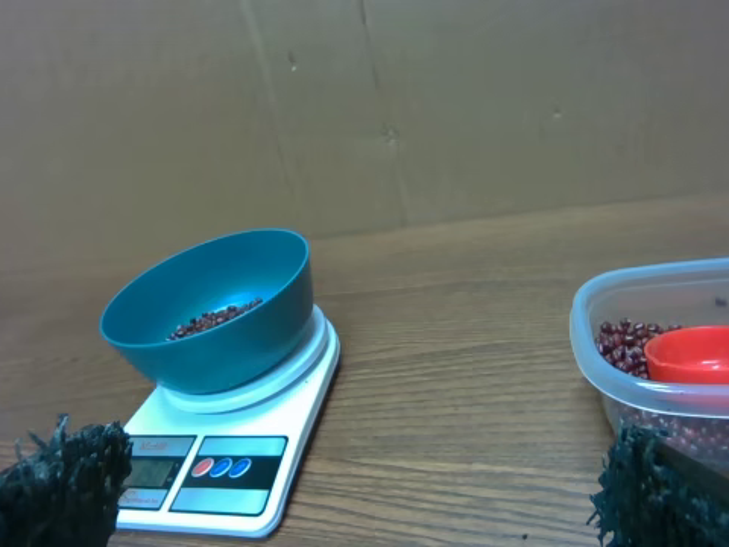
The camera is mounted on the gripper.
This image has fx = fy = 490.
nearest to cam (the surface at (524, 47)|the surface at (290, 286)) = The surface at (290, 286)
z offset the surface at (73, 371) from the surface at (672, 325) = 21.4 cm
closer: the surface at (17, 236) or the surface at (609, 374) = The surface at (609, 374)
